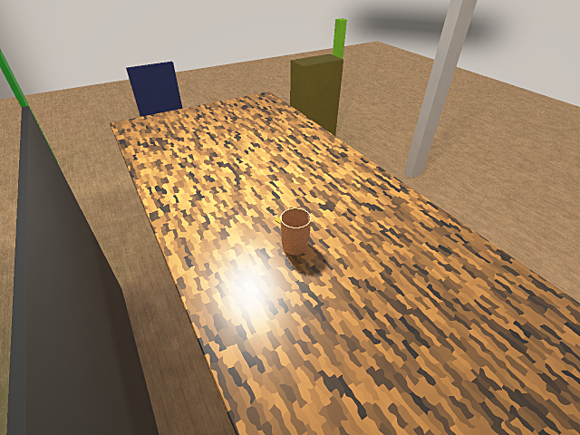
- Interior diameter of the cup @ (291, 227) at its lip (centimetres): 6.6
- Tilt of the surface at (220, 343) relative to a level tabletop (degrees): 0
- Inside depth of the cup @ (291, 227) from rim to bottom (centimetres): 8.5
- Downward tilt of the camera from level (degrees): 41
